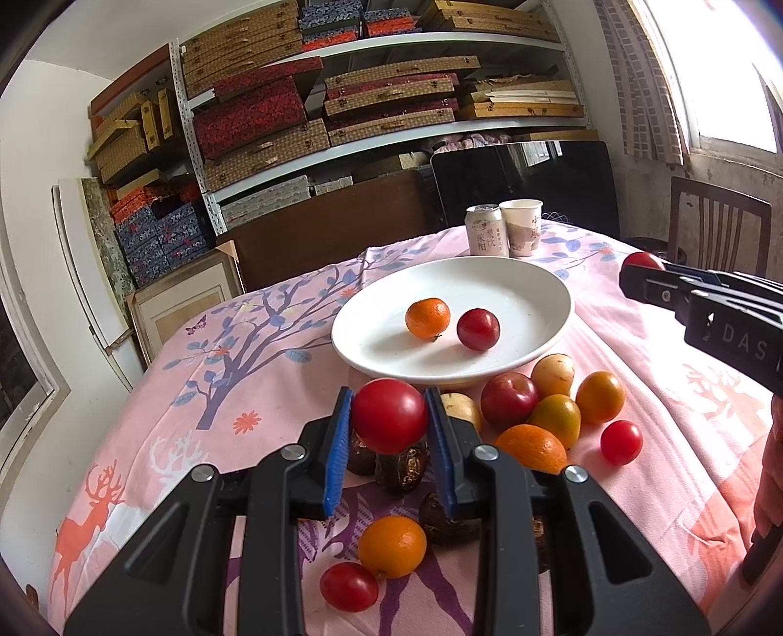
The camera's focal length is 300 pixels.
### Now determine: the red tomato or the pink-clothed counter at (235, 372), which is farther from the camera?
The pink-clothed counter.

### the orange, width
4.4 centimetres.

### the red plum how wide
3.9 centimetres.

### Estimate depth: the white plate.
30.0 centimetres.

